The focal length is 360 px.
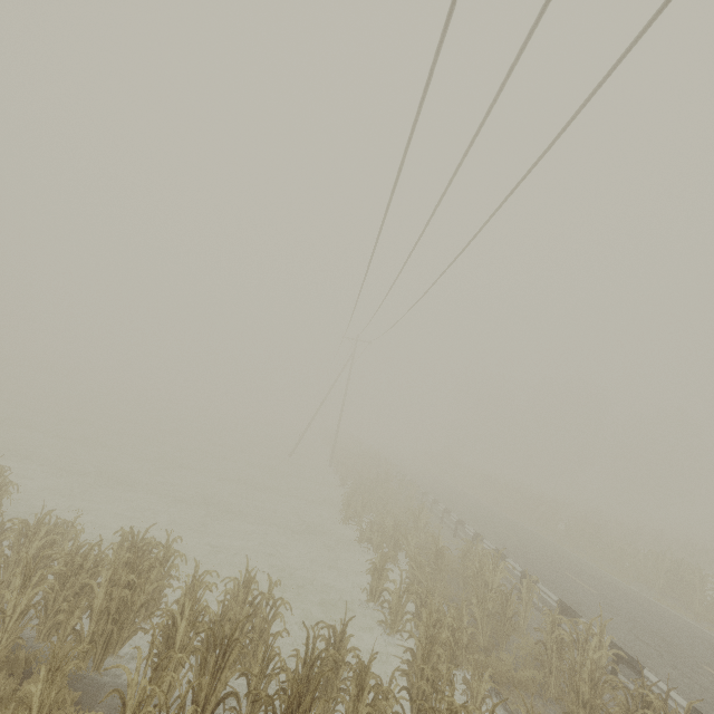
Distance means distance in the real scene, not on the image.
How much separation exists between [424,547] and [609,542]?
1823cm

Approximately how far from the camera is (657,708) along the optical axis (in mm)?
5766

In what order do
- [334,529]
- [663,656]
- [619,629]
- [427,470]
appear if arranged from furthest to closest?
[427,470], [334,529], [619,629], [663,656]

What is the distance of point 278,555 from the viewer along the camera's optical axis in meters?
13.6

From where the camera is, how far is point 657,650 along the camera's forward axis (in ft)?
35.1

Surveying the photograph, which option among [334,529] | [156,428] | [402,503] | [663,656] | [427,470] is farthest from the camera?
[427,470]

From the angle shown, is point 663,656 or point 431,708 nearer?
point 431,708

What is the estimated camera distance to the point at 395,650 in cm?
950

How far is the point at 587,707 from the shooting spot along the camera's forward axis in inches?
263

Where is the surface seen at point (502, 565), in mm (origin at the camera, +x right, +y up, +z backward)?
(4381, -6261, -10742)

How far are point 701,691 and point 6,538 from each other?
56.3 feet

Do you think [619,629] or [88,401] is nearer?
[619,629]

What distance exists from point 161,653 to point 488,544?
44.8 ft

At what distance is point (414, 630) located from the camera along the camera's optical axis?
31.8ft

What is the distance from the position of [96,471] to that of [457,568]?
1772 cm

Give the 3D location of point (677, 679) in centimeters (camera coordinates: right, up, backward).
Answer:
(844, -850, -939)

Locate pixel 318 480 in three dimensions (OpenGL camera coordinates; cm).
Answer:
(-306, -981, -2841)

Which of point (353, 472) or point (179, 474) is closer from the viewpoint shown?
point (179, 474)

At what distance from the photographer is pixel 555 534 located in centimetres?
2527
